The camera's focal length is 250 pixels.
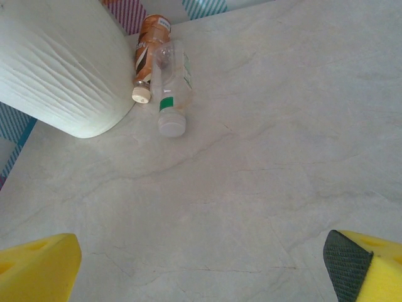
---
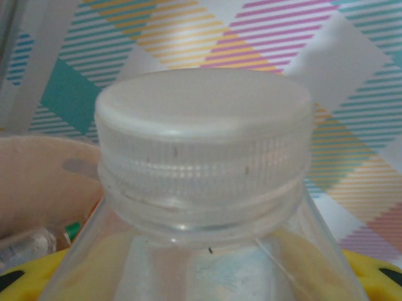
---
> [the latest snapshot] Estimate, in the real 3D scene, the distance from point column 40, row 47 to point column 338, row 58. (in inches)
Roughly 15.9 inches
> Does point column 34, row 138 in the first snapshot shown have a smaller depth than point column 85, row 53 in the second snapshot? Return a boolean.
False
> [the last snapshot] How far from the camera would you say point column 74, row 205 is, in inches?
Roughly 14.0 inches
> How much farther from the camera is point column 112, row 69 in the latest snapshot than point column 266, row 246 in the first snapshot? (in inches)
3.0 inches
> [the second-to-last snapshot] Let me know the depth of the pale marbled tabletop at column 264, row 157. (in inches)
Roughly 12.6 inches
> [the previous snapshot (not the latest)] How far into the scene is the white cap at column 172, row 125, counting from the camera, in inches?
Roughly 14.0 inches
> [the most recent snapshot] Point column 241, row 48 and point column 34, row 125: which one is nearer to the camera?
Point column 241, row 48
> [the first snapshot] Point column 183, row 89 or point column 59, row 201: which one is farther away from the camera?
Point column 59, row 201
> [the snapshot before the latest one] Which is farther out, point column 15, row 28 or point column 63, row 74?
Point column 63, row 74
